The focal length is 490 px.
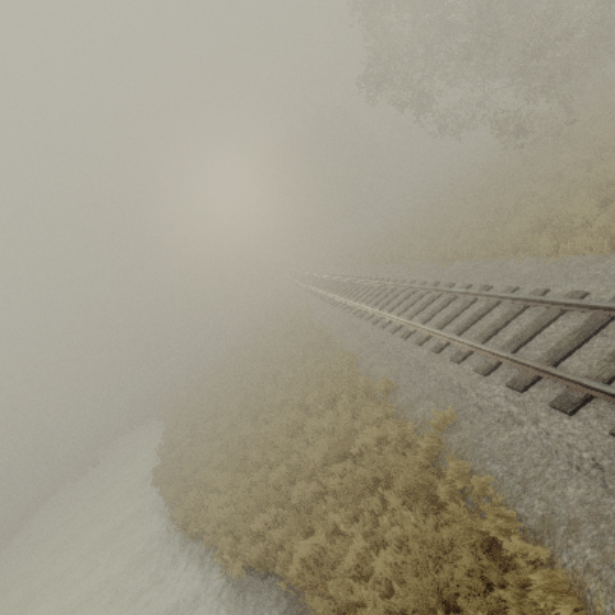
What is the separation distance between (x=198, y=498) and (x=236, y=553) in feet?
12.9

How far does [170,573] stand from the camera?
45.6ft

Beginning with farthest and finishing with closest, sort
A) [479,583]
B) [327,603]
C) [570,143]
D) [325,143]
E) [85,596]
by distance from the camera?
[325,143] → [570,143] → [85,596] → [327,603] → [479,583]

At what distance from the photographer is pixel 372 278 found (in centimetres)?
2650

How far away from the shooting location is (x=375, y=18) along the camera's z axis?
2721 cm

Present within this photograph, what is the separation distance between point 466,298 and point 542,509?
8202 mm

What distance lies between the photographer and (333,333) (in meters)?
22.5

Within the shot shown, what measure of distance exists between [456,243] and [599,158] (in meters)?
5.93

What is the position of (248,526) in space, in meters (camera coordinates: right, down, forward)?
(-1.43, 4.94, 11.59)

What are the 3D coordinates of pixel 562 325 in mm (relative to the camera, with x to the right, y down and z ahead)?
(4539, 261, 9487)

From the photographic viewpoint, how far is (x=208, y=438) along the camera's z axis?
21.3m

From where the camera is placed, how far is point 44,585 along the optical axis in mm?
23292

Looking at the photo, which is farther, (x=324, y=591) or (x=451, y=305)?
(x=451, y=305)

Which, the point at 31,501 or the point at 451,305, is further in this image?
the point at 31,501

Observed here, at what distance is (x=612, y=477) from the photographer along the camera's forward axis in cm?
615

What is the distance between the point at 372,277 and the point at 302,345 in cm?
550

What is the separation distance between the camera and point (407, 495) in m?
9.38

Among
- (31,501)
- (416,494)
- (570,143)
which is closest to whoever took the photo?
(416,494)

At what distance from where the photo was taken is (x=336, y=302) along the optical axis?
91.1 ft

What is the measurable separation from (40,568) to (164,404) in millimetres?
19479
